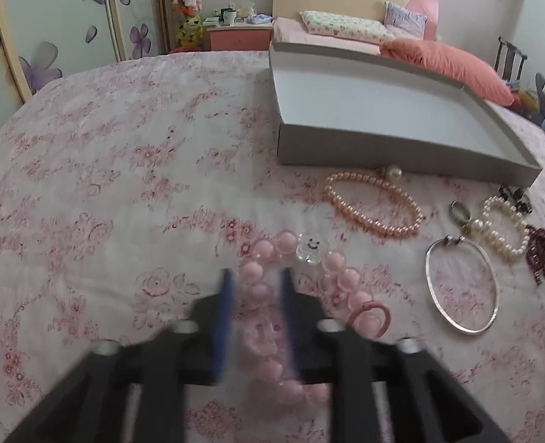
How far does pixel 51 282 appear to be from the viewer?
0.118 metres

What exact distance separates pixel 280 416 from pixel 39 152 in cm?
31.3

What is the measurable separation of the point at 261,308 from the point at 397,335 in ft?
0.245

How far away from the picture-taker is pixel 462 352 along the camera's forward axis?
0.111 metres

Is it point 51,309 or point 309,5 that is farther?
point 309,5

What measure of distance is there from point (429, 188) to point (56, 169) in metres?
0.324

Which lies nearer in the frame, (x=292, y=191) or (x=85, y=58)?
(x=292, y=191)

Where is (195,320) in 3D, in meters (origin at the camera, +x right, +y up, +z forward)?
(-0.025, -0.033, 0.080)

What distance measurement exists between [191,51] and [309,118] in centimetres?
190.1

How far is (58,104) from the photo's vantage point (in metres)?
0.252

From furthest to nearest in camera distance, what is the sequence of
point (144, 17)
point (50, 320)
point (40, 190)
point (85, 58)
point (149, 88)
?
1. point (144, 17)
2. point (85, 58)
3. point (149, 88)
4. point (40, 190)
5. point (50, 320)

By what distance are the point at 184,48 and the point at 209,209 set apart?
81.29 inches

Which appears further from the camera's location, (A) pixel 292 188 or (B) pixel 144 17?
(B) pixel 144 17

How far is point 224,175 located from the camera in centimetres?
17.9

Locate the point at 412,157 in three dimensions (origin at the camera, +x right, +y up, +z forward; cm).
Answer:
(10.9, 4.9, 17.9)

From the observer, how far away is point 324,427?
0.302ft

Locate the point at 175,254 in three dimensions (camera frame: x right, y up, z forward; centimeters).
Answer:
(-5.4, -1.9, 14.0)

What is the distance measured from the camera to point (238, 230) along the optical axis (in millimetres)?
153

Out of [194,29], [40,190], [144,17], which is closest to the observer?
[40,190]

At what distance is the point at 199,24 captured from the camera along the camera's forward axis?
150.3cm

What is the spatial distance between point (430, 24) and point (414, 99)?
2363 mm

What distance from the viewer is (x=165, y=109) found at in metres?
0.230

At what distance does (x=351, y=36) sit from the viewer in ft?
4.593
